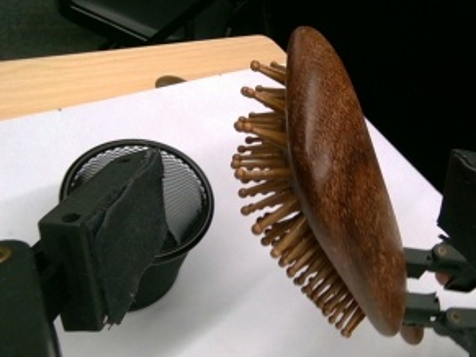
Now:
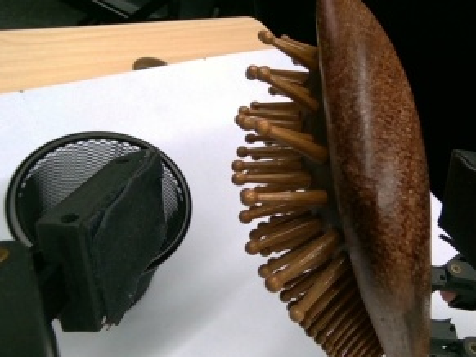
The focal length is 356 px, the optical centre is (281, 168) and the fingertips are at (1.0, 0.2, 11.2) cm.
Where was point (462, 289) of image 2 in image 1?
[450, 269]
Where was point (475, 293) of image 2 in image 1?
[462, 273]
